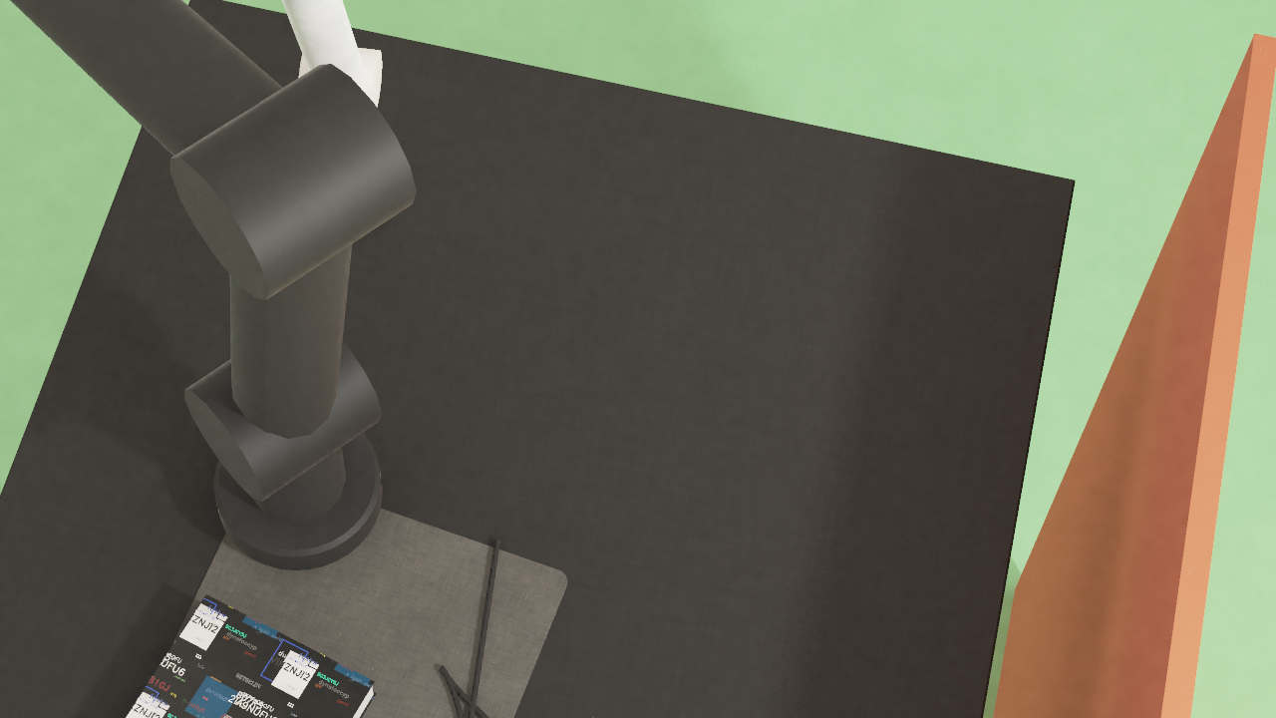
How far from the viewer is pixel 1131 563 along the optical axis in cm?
206.3

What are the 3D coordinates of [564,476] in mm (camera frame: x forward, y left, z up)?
(2084, 60, -96)

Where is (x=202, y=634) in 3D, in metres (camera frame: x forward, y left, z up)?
(1.978, 0.338, -0.214)

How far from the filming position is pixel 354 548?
6.694 ft

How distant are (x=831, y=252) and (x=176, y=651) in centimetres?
65.1

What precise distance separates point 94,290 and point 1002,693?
1231 millimetres

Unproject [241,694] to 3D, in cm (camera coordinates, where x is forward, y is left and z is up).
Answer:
(195.6, 30.4, -25.7)

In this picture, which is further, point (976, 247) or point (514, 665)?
point (976, 247)

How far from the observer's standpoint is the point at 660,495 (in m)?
2.079

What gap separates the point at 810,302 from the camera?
2169 mm

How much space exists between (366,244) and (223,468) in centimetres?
25.4

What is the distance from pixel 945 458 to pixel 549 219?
0.398 m

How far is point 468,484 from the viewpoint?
2077 mm

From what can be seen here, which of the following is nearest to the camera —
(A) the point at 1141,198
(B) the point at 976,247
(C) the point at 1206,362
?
(C) the point at 1206,362

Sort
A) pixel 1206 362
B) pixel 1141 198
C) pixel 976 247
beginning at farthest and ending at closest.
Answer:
pixel 1141 198 > pixel 976 247 > pixel 1206 362

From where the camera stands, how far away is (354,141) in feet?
4.934

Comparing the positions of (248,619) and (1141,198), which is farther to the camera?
(1141,198)

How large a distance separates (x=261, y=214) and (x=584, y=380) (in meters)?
0.675

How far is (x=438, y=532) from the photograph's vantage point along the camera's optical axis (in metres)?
2.055

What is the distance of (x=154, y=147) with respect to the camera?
2.217 m

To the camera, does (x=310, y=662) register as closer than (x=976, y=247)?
Yes

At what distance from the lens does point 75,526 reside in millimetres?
2047

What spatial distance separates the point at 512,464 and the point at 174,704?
13.29 inches
